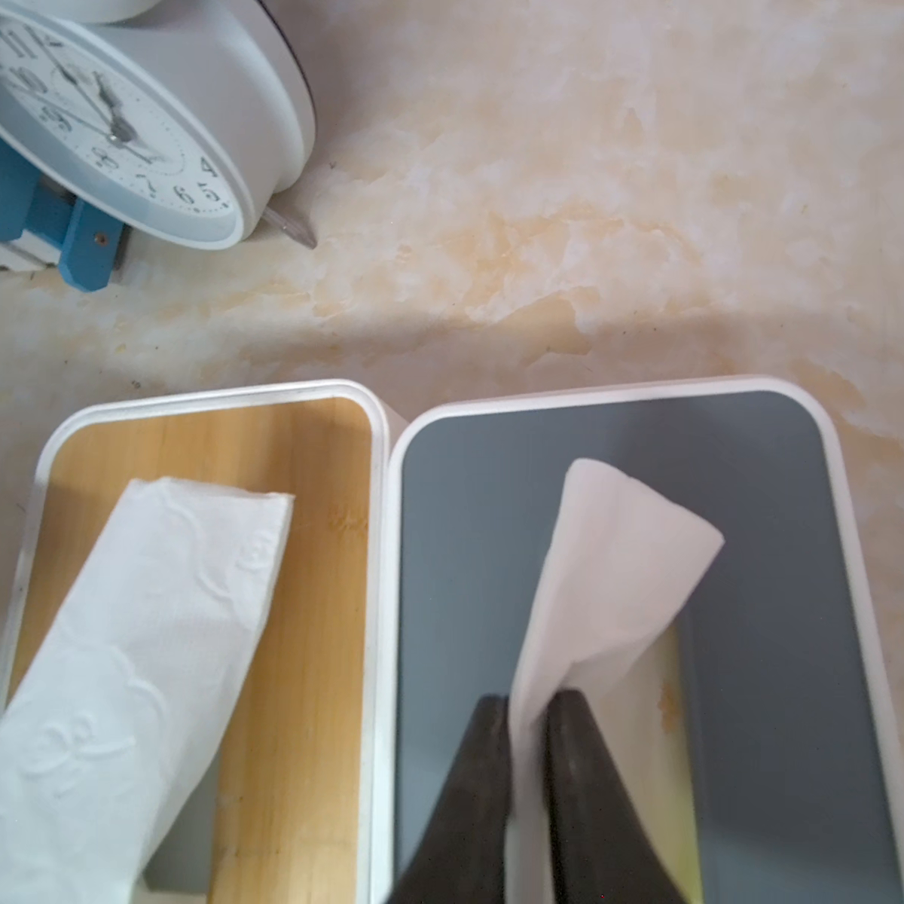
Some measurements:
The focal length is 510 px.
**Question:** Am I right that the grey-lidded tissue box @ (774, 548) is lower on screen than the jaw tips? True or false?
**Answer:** false

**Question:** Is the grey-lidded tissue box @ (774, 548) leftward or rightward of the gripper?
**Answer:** right

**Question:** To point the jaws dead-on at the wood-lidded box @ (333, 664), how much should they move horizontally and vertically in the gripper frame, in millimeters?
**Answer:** left: 52 mm, then down: 23 mm

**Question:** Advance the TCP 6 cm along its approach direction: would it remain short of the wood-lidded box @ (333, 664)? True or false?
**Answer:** false

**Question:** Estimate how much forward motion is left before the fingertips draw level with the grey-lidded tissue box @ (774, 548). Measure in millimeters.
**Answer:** 40 mm

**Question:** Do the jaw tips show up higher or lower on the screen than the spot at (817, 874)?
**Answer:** higher

